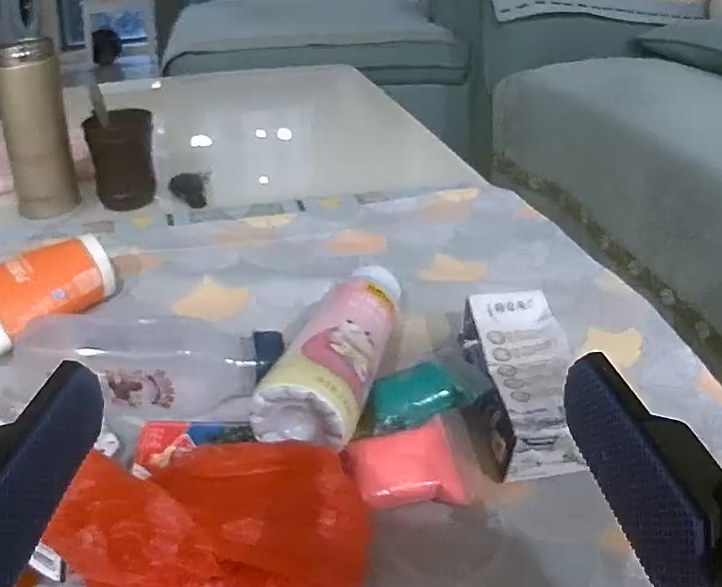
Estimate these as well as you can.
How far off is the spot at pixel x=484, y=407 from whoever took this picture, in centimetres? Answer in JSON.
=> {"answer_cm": 31.8}
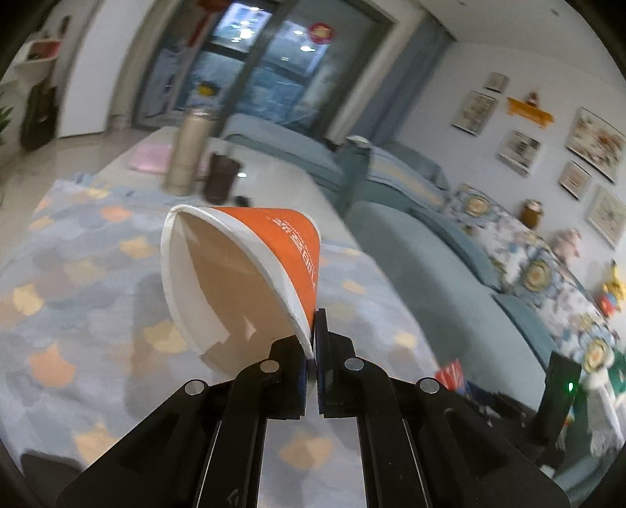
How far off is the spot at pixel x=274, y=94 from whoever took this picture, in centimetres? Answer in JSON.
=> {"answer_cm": 200.5}
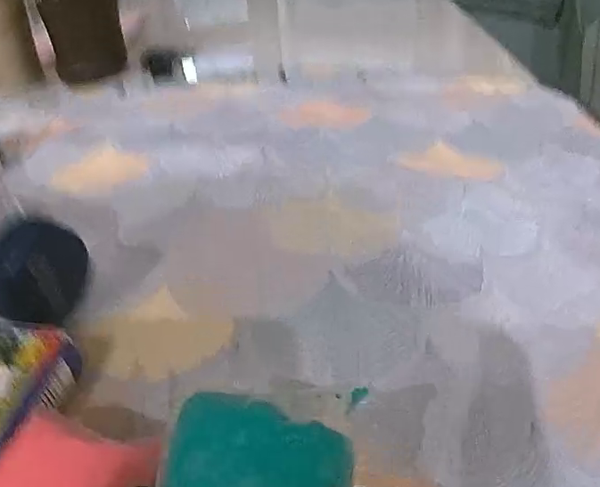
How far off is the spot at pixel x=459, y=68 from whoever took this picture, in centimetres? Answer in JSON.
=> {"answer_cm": 44.0}
